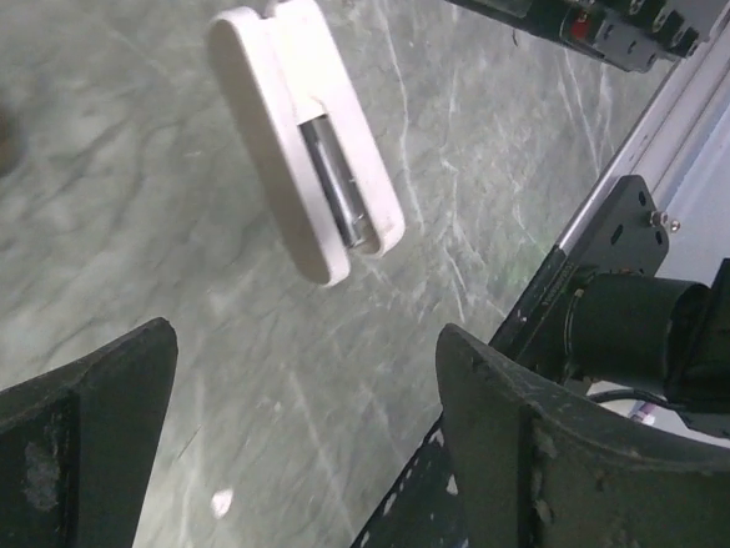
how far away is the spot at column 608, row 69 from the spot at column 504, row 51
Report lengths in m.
about 0.096 metres
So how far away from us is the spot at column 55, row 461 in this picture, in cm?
about 8.0 centimetres
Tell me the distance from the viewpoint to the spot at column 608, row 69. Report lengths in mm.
about 342 millimetres
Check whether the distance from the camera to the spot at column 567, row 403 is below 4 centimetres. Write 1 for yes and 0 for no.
0
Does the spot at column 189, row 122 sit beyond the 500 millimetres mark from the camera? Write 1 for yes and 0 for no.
0
